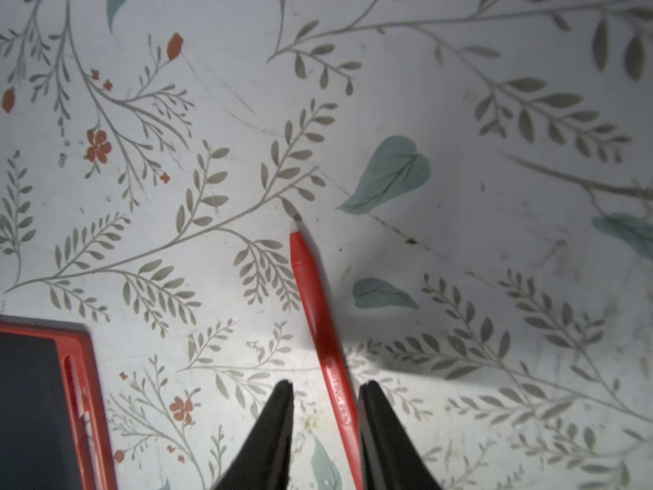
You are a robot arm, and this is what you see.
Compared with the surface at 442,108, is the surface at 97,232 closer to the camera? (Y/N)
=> N
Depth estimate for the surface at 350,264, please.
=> About 0.100 m
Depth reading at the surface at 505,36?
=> About 0.078 m
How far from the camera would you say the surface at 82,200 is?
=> About 0.120 m
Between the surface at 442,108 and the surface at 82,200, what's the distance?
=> About 0.148 m
